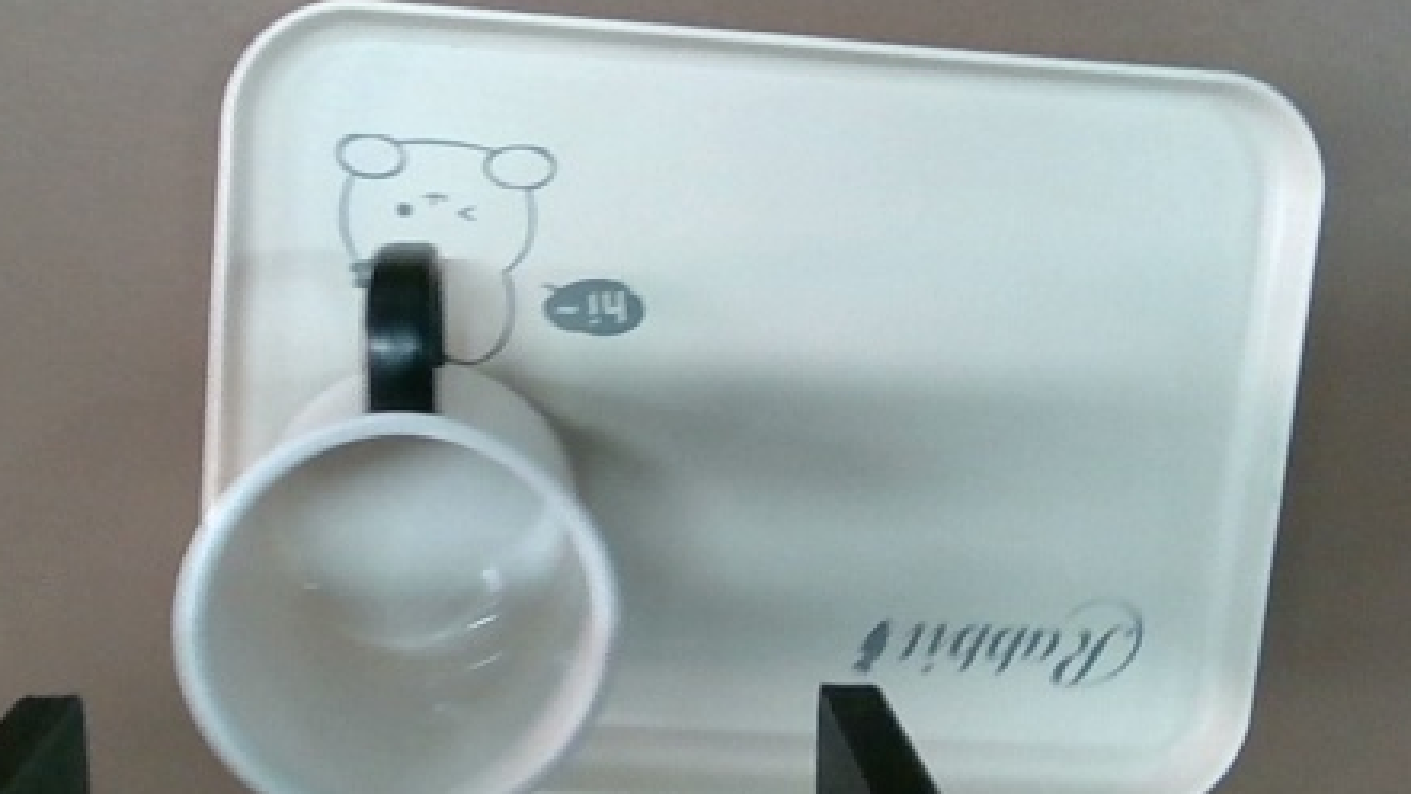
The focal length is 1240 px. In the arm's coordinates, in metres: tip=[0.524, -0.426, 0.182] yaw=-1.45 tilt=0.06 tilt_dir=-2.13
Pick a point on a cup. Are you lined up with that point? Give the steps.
Cup: pixel (398, 629)
Going straight down, the gripper lands at: (470, 386)
Error right in the image ≈ -0.022 m
Error up in the image ≈ -0.069 m
Image right, in the arm's axes = (cos(yaw), sin(yaw)) = (cos(-1.45), sin(-1.45)) = (0.121, -0.993)
Image up, in the arm's axes = (-sin(yaw), cos(yaw)) = (0.993, 0.121)
Move = error right × image right + error up × image up = -0.022 × (0.121, -0.993) + (-0.069) × (0.993, 0.121) = (-0.071, 0.013) m
Target = tip + move = (0.524, -0.426) + (-0.071, 0.013) = (0.453, -0.413) m
Length of the move = √((-0.071)² + 0.013²) = 0.072 m
Lined up (within 0.02 m)? 0.072 ≥ 0.02, so no
